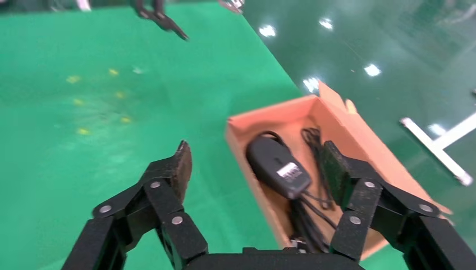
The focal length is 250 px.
How long is the mouse at its longest point? Roughly is fine.
Answer: About 101 millimetres.
What width must the gripper clear to close on the mouse? Roughly is fine.
Answer: About 56 millimetres across.
The mouse — depth? Roughly is fine.
Answer: The mouse sits about 336 millimetres away.
